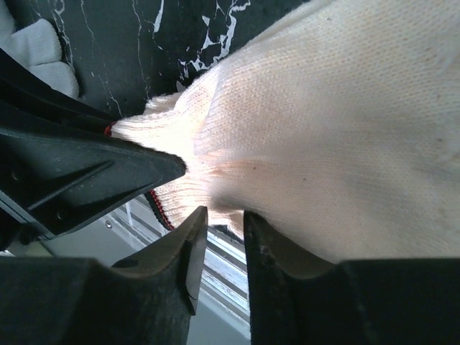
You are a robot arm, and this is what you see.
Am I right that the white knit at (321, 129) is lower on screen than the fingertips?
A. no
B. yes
A.
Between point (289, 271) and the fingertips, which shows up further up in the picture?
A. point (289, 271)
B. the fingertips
B.
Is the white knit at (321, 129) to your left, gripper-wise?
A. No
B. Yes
A.
